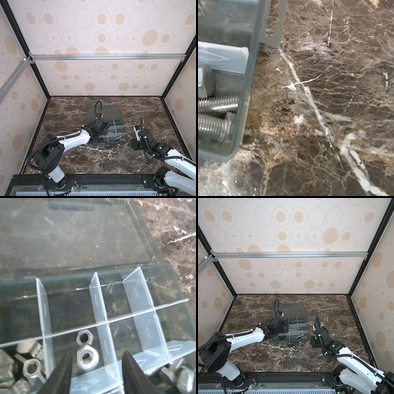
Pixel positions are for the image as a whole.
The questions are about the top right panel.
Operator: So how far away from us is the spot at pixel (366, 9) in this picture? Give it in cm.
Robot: 22.2
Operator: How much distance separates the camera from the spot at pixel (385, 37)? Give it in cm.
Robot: 21.8
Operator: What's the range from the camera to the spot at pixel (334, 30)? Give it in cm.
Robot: 21.6
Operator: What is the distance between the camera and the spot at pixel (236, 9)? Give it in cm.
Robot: 21.3
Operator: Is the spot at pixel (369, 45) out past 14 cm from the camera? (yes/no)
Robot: Yes
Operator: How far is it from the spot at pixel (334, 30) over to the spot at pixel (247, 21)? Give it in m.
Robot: 0.078
